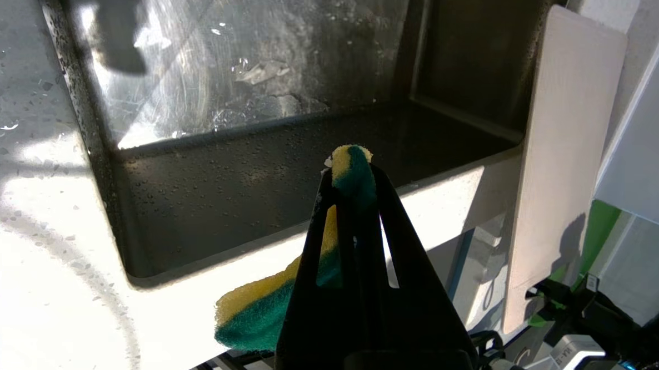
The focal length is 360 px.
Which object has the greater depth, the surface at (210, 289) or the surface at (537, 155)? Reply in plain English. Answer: From the camera's viewpoint, the farther of the surface at (210, 289) and the surface at (537, 155) is the surface at (537, 155).
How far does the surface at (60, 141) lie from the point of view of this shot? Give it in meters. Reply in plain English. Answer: The depth at the surface at (60, 141) is 0.184m.
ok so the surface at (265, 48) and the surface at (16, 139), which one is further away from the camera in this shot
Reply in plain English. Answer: Between the surface at (265, 48) and the surface at (16, 139), the object deeper in the scene is the surface at (265, 48).
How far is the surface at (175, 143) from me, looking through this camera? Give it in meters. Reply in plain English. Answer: The surface at (175, 143) has a depth from the camera of 0.428m.
